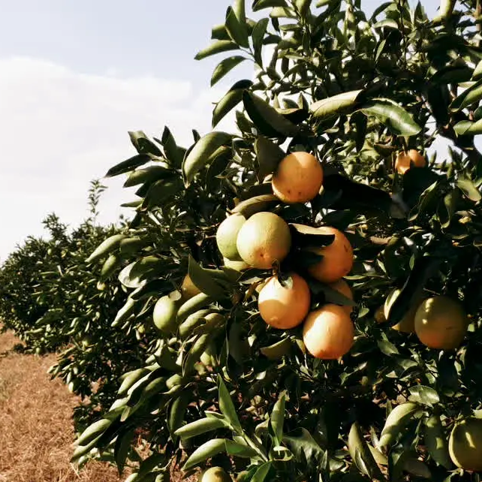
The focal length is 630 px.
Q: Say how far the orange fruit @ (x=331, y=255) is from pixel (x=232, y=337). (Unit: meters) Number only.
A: 0.170
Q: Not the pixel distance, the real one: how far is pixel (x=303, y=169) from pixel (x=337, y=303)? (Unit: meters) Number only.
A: 0.169
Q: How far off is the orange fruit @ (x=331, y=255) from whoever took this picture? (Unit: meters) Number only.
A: 0.754
